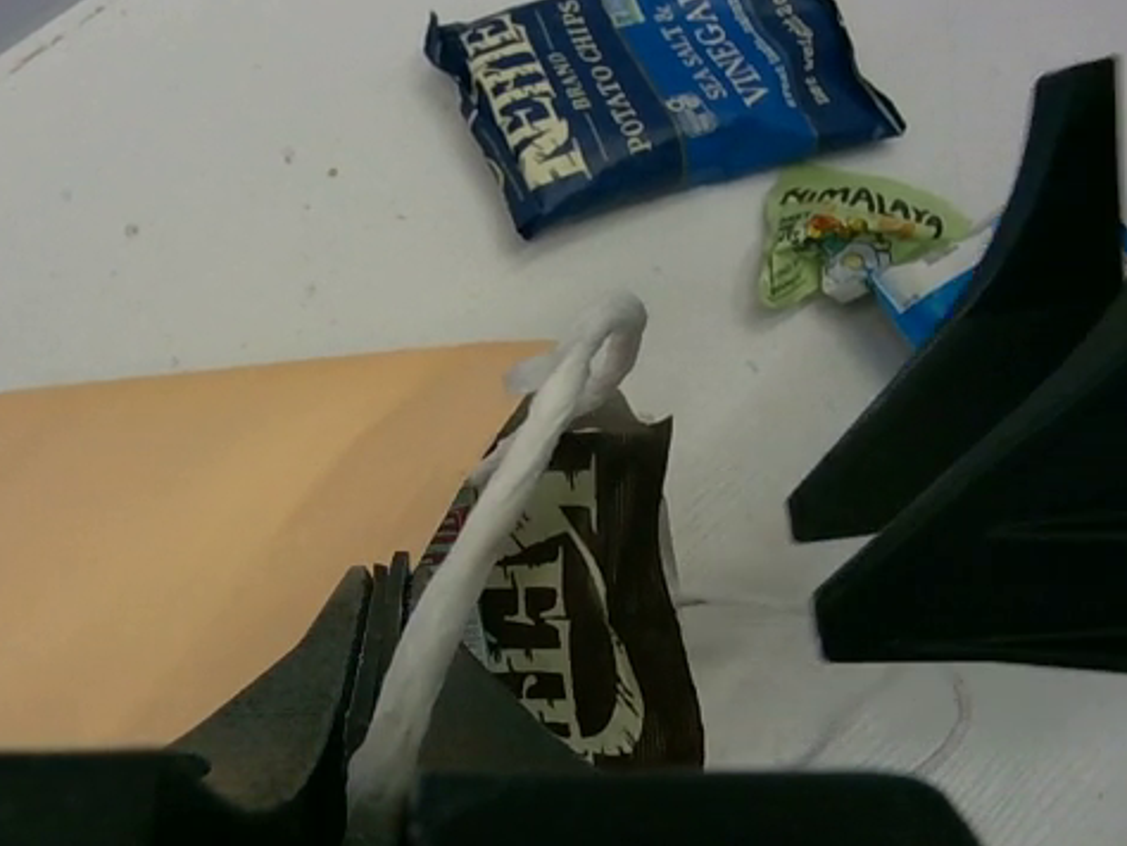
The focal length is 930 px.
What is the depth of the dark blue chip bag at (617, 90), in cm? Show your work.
True size ~ 19.6 cm
Opposite edges: (473, 134), (840, 23)
Apparent size = sqrt((840 - 473)**2 + (134 - 23)**2) = 383 px
Depth = focal length * true size / apparent size = 930 * 19.6 / 383 = 47.6 cm
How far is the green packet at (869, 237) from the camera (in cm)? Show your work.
True size ~ 8.4 cm
Opposite edges: (769, 237), (961, 237)
Apparent size = 961 - 769 = 192 px
Depth = focal length * true size / apparent size = 930 * 8.4 / 192 = 40.7 cm
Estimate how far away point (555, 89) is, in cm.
44.9
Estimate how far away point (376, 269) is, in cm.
46.0
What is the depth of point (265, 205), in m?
0.480
